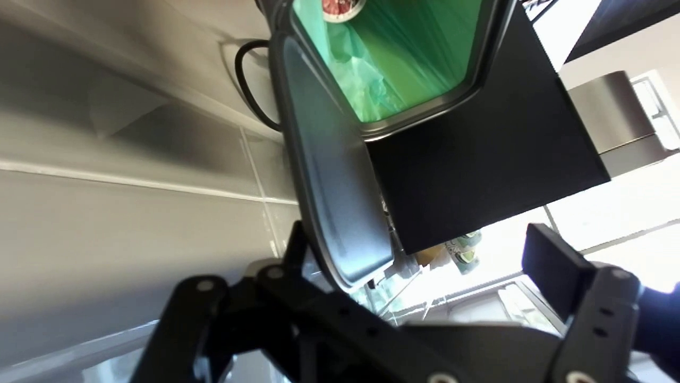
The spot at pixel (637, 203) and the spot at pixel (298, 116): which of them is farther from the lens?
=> spot at pixel (637, 203)
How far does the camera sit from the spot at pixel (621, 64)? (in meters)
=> 3.41
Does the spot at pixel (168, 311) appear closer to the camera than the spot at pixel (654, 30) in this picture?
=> Yes.
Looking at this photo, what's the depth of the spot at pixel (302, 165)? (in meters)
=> 0.14
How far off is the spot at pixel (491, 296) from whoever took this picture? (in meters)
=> 1.48
